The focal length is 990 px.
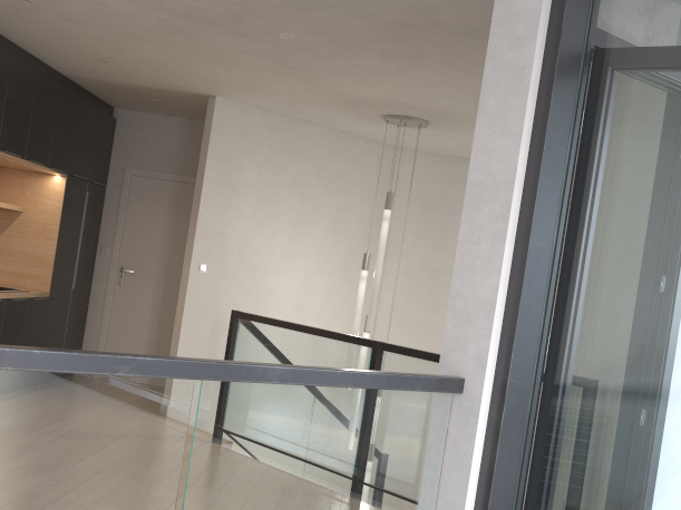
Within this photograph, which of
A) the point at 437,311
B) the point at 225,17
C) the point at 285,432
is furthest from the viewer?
the point at 437,311

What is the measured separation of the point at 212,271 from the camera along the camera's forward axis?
27.3ft

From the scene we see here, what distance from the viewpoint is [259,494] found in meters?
2.70

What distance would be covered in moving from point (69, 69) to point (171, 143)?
1.94 meters

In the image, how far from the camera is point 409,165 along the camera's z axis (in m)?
9.73

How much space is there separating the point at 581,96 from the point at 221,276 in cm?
553

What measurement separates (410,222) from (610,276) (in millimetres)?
6672

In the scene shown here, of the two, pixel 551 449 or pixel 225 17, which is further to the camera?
pixel 225 17

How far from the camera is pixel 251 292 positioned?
8631 millimetres

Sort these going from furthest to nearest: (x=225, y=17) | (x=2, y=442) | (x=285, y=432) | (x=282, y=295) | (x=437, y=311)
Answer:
1. (x=437, y=311)
2. (x=282, y=295)
3. (x=225, y=17)
4. (x=285, y=432)
5. (x=2, y=442)

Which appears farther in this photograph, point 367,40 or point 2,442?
point 367,40

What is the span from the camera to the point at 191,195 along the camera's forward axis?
982 cm

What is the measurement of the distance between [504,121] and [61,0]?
11.3ft

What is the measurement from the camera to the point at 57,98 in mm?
8129

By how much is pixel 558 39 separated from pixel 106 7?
3345mm

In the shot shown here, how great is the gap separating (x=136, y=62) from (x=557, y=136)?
4.76 meters

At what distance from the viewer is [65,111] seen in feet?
27.4

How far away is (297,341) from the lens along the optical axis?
22.3 feet

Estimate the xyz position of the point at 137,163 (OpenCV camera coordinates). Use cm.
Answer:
(-203, -92, 985)

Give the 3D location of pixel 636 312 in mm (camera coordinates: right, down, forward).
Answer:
(886, 172, 2971)

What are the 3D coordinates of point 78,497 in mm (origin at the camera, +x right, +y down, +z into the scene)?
(-624, 577, 2329)

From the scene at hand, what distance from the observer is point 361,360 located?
20.7 ft
